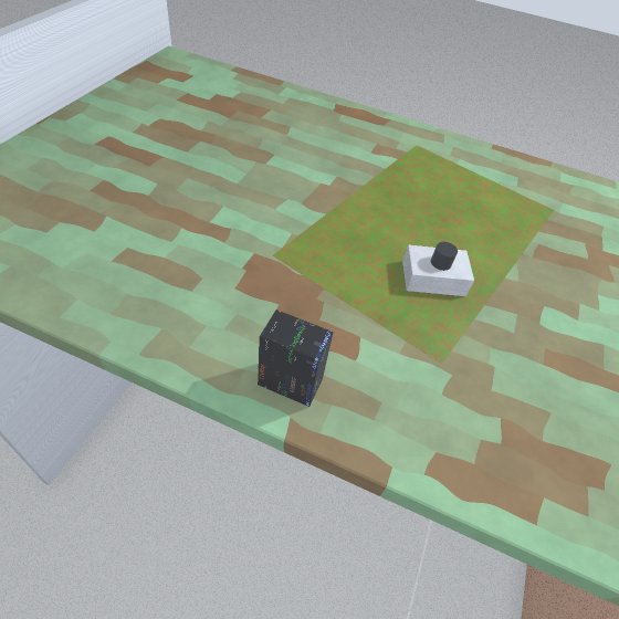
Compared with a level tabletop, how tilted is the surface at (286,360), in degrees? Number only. 90
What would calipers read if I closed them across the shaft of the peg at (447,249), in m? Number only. 0.028
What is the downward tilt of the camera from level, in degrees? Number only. 50
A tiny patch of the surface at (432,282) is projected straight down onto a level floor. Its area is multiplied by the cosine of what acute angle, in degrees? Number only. 89
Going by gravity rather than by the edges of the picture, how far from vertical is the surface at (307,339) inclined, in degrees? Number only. 90
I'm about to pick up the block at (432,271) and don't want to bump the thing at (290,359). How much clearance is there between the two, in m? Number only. 0.187
